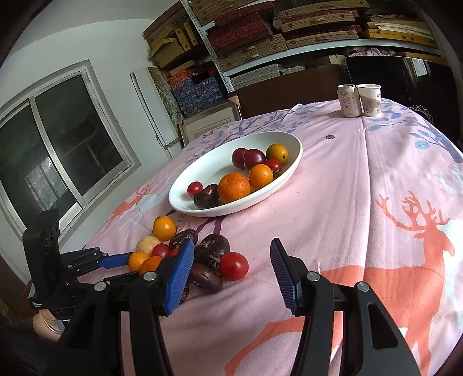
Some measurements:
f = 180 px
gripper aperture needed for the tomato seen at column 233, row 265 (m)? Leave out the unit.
0.028
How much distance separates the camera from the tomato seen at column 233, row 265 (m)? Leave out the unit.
0.154
